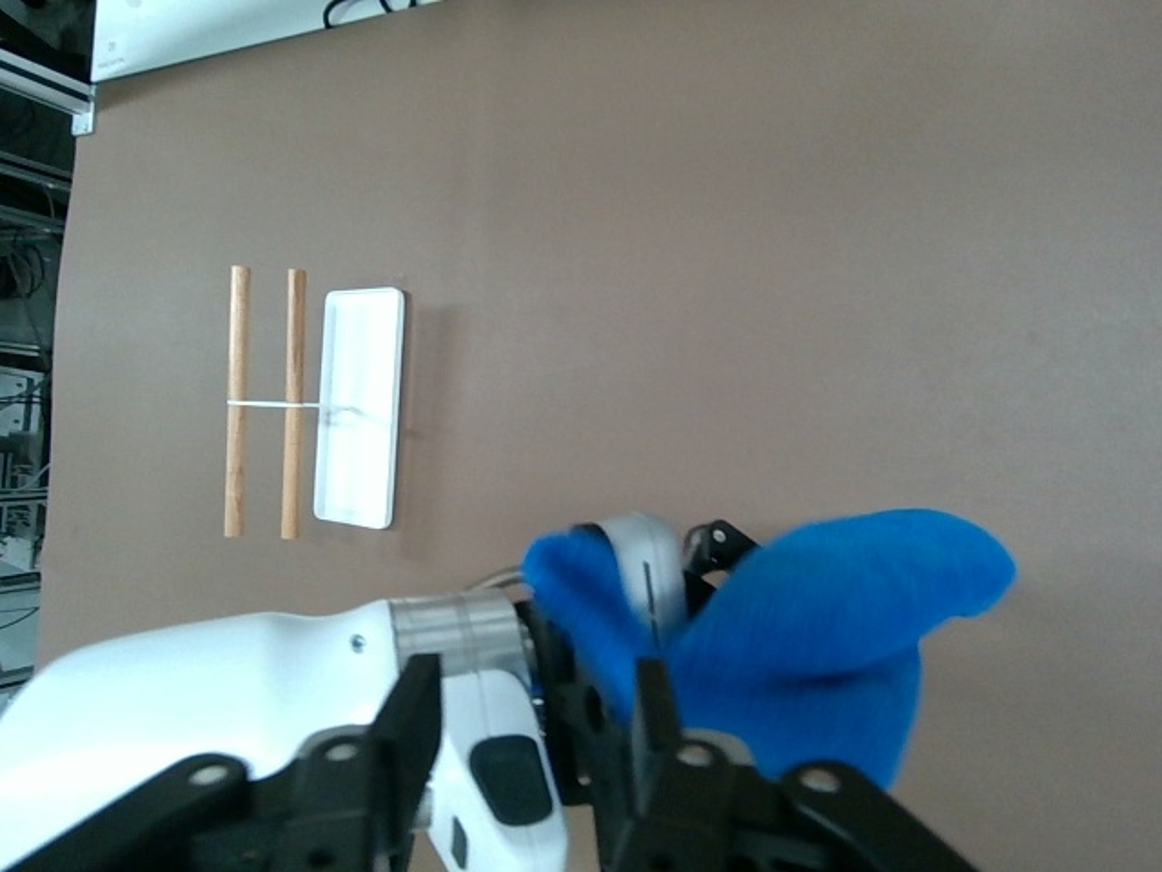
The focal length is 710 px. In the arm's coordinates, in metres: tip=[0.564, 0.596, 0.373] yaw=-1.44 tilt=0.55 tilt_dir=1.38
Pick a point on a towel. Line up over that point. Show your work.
Towel: at (836, 620)
Going straight down, the gripper lands at: (682, 622)
Gap right in the image ≈ 0.049 m
Gap up in the image ≈ 0.004 m
Image right, in the arm's axes = (cos(yaw), sin(yaw)) = (cos(-1.44), sin(-1.44)) = (0.130, -0.991)
Image up, in the arm's axes = (-sin(yaw), cos(yaw)) = (0.991, 0.130)
Move = gap right · image right + gap up · image up = 0.049 · (0.130, -0.991) + 0.004 · (0.991, 0.130) = (0.010, -0.048) m
Target = tip + move = (0.564, 0.596) + (0.010, -0.048) = (0.574, 0.548) m
Distance to move = √(0.010² + (-0.048)²) = 0.049 m
Lined up to begin with (within 0.02 m)? 0.049 ≥ 0.02, so no
